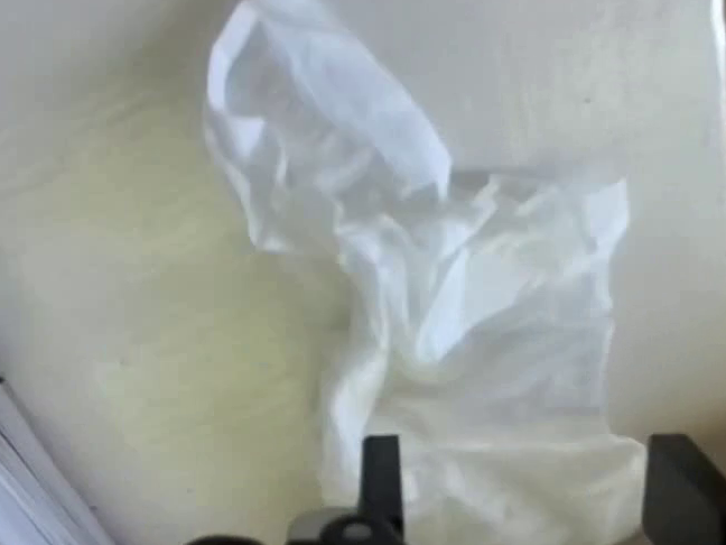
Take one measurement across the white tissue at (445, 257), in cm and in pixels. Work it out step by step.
Real span ≈ 9.0 cm
Edges: (309, 302), (627, 198)
Apparent span = √((627 − 309)² + (302 − 198)²) = 335 px
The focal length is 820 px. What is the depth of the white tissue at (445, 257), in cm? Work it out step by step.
Distance from the camera = focal length × real span / apparent span = 820 × 9.0 / 335 = 22.0 cm
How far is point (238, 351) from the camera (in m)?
0.23
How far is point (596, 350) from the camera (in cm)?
23.3
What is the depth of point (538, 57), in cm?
19.5
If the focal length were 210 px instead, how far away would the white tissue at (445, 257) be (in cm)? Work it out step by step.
Distance from the camera = focal length × real span / apparent span = 210 × 9.0 / 335 = 5.6 cm
